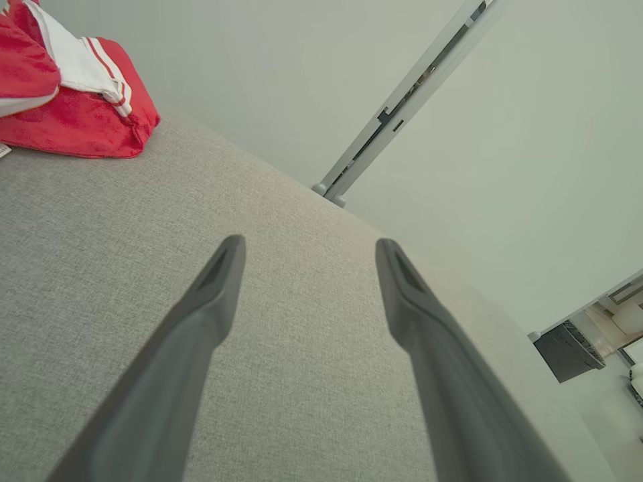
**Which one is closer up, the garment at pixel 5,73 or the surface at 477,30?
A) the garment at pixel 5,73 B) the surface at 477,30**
A

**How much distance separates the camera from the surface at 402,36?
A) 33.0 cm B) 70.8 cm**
B

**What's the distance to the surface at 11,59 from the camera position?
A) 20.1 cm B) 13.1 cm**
A

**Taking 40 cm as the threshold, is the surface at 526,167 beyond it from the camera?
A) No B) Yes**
B

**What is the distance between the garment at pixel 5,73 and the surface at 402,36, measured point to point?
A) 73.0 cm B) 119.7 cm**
A

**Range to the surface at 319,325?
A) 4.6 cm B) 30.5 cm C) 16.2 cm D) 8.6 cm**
B

